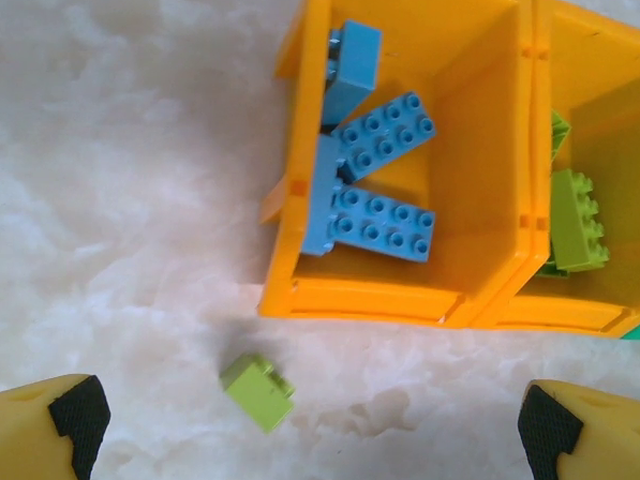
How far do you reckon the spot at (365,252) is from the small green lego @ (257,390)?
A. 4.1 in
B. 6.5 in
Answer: A.
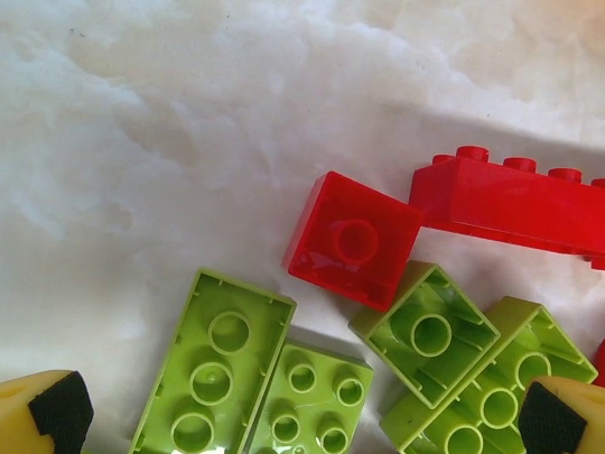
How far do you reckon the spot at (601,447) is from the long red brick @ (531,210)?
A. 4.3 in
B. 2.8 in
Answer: B.
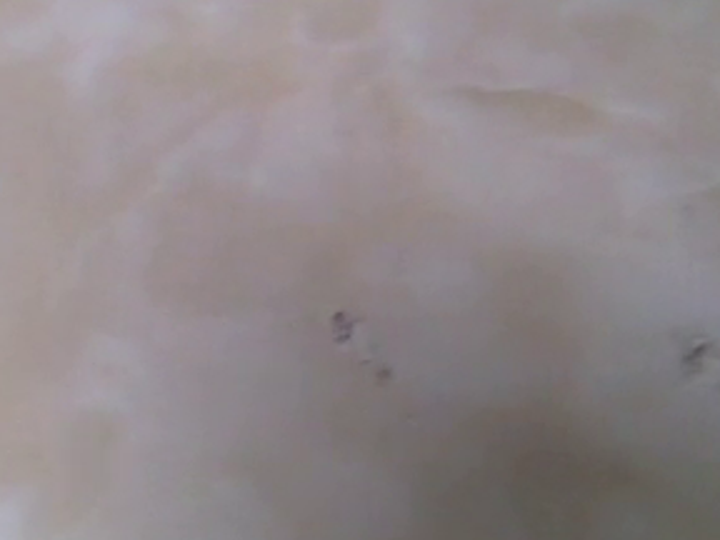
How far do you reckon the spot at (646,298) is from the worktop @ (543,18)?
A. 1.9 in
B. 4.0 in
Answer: A.
